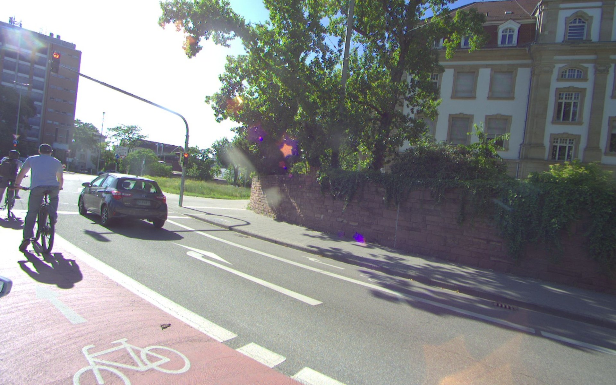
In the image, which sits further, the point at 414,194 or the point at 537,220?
the point at 414,194

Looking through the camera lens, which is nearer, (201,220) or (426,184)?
(426,184)

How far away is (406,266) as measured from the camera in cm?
851

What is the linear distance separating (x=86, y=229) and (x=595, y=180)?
13.4 metres

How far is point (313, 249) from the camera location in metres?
9.69

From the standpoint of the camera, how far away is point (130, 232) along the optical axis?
8712mm

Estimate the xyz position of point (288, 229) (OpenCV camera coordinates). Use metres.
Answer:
(-0.90, 1.16, 13.62)

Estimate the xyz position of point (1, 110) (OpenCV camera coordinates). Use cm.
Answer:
(-7200, -2049, 7408)

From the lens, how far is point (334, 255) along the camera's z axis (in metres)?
9.14

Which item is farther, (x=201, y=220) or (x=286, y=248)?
(x=201, y=220)

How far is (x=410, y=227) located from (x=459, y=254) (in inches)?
69.2

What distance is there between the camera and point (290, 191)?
640 inches

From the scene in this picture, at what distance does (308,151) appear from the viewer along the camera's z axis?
14.8 meters

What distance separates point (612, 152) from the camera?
24899 millimetres

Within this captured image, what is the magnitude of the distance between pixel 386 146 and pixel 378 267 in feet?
34.4

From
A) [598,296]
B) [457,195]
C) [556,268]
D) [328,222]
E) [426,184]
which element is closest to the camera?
[598,296]

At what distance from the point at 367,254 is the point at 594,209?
19.1 feet

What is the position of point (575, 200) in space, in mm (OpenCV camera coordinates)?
(6832, -23, 8132)

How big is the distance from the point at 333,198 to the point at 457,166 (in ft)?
16.2

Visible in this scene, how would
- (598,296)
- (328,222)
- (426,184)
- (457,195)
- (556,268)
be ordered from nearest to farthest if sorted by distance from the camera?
(598,296) < (556,268) < (457,195) < (426,184) < (328,222)

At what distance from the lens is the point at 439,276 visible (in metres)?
7.89

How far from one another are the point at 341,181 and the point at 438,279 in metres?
6.34

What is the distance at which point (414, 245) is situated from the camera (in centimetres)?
1073
